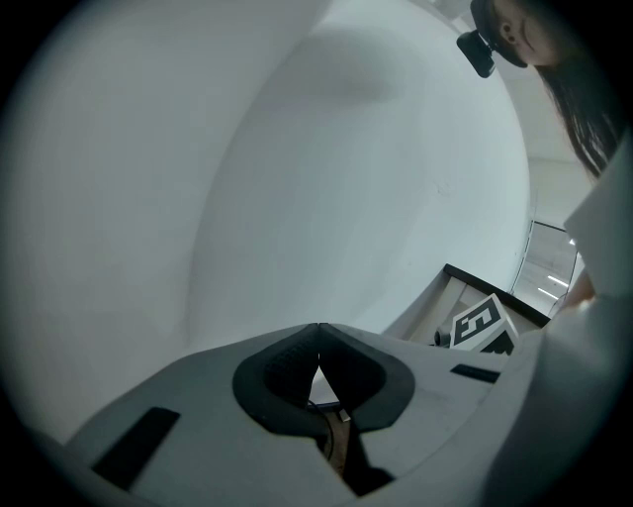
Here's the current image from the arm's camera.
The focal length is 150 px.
[request] Roughly how far is point (199,288) from point (353,298) in the actual scene?
[reply] About 28.4 centimetres
[request] Roughly how far is point (242,313) from point (438,242) in the actual scene?
[reply] About 47.4 centimetres
[request] Roughly how far is point (250,197) from point (226,323) in the actual scene?
[reply] About 22.5 centimetres
